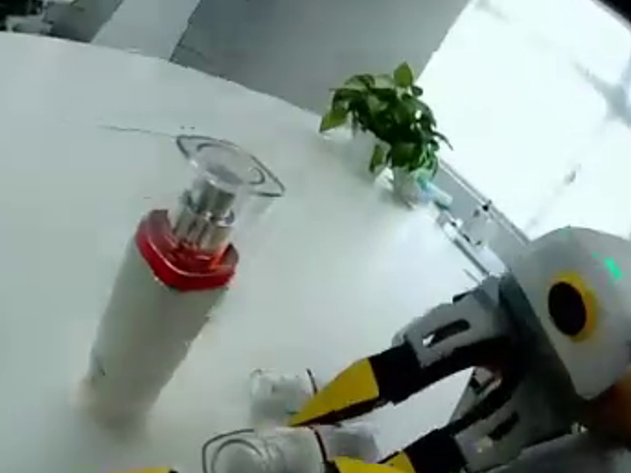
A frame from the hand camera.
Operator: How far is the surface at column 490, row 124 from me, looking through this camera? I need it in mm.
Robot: It's roughly 2392 millimeters from the lens.
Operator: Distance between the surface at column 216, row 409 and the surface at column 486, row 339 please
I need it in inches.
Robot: The distance is about 7.1 inches.
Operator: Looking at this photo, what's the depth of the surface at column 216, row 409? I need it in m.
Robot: Its depth is about 0.240 meters.
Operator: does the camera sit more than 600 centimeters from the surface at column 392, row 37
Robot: No
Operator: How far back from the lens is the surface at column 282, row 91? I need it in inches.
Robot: It's roughly 121.2 inches from the lens.
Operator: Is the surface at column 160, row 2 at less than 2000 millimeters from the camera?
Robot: No
